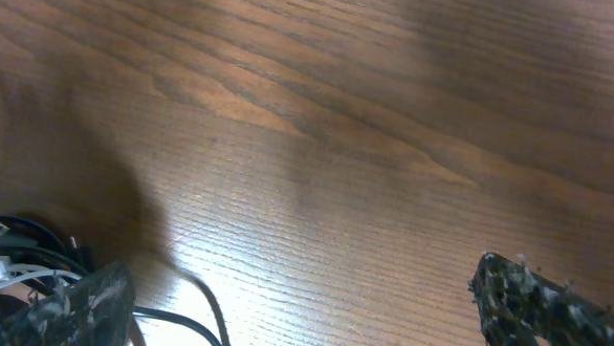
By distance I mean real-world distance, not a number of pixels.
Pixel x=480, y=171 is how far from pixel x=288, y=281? 134 mm
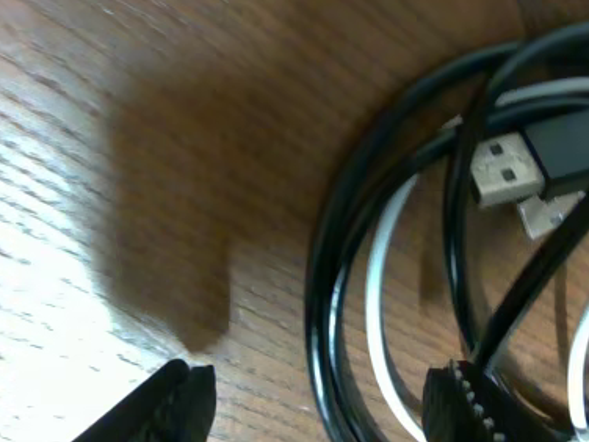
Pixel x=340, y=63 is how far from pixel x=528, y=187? 44 mm
